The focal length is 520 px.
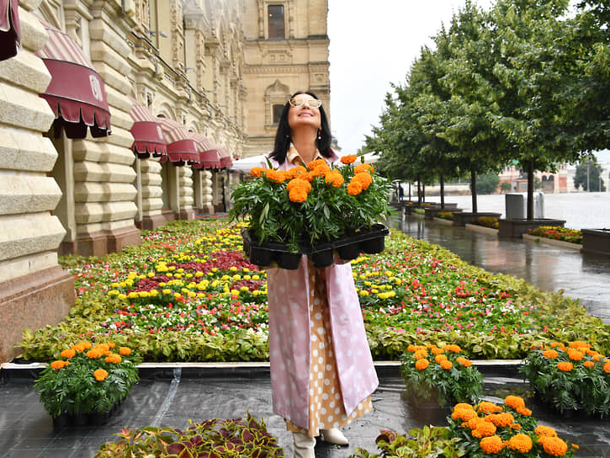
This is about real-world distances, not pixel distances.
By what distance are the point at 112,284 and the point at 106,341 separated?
300 centimetres

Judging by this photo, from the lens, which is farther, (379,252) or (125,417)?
(125,417)

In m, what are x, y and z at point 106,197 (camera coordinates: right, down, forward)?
(-4.56, -0.73, 12.03)

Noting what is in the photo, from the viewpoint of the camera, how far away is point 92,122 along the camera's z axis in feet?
24.5

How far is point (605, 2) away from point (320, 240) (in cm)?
1302

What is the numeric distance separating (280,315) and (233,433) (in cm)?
87

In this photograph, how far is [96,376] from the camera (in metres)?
3.82

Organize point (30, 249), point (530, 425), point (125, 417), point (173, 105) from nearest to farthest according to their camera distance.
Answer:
point (530, 425)
point (125, 417)
point (30, 249)
point (173, 105)

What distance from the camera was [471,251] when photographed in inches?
582

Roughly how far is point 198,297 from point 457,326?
358 centimetres

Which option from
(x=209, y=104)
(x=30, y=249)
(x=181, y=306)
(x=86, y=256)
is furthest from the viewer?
(x=209, y=104)

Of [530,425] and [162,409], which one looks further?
[162,409]

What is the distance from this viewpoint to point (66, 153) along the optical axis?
1100cm

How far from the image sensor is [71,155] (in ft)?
36.6

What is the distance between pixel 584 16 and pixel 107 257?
12541 millimetres

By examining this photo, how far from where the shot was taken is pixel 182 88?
77.1 ft

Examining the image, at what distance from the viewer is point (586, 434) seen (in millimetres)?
3537

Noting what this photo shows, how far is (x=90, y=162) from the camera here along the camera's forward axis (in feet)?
37.7

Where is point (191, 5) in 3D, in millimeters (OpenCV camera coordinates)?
(-6124, -12059, 28169)

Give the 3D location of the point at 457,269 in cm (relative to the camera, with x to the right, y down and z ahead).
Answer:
(281, 75, 949)

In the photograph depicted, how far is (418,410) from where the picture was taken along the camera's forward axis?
3914mm

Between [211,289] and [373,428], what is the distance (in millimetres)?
4849

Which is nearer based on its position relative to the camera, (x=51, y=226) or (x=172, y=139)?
(x=51, y=226)
